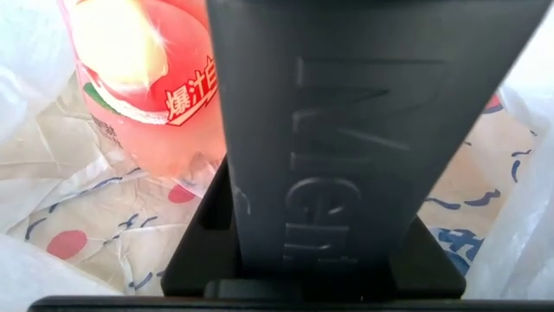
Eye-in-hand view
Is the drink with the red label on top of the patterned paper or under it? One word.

On

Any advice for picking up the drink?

Grip gently around its sides, avoid crushing it.

Are the camera and the spot at 193,81 separated by more than 5 cm?

yes

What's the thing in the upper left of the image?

It's a pink drink bottle with a red label and Chinese text.

